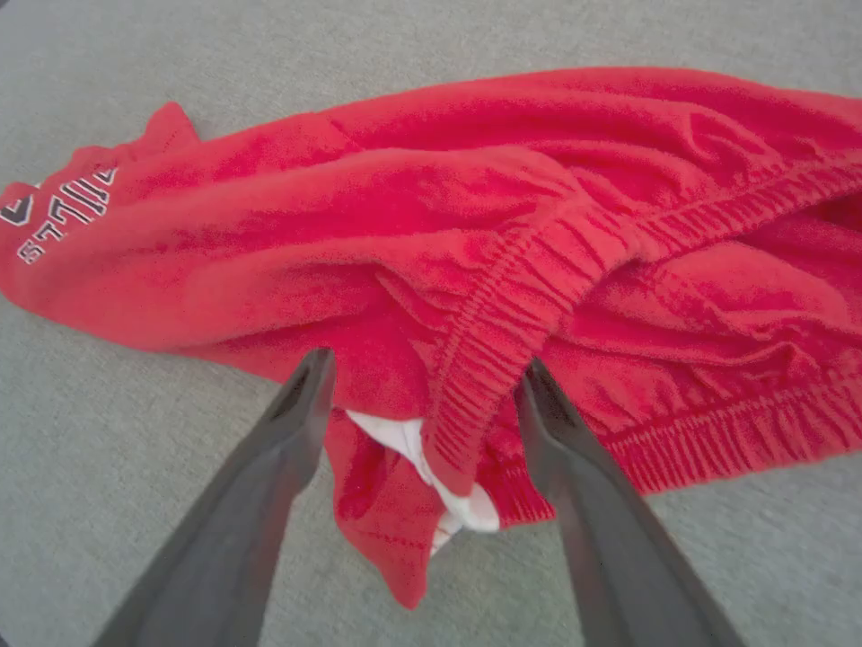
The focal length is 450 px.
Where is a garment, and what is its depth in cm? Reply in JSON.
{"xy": [459, 207], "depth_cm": 12.1}
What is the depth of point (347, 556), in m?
0.14
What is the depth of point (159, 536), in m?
0.15
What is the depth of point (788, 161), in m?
0.12
